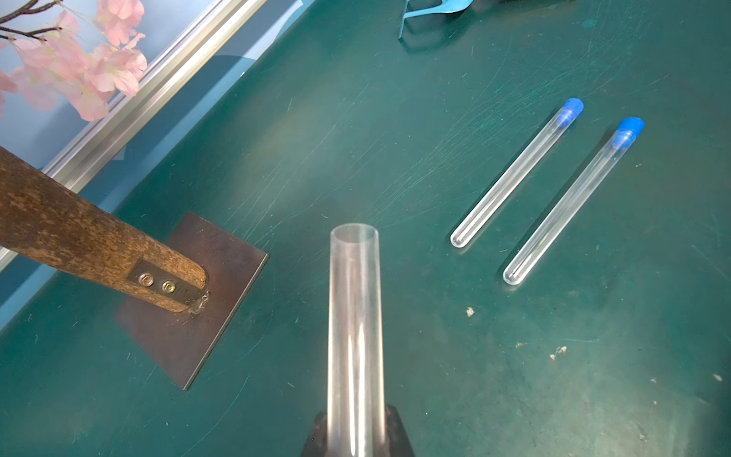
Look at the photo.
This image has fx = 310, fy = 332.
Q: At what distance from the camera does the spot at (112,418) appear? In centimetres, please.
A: 27.1
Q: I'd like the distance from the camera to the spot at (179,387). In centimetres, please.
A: 26.7
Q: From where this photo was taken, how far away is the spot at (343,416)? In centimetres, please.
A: 7.6
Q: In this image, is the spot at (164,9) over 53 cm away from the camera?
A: no
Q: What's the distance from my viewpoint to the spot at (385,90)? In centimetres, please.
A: 35.8
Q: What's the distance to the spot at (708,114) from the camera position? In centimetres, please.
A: 25.4
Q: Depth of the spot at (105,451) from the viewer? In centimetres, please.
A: 25.9
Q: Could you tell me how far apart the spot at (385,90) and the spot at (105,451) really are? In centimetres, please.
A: 43.5
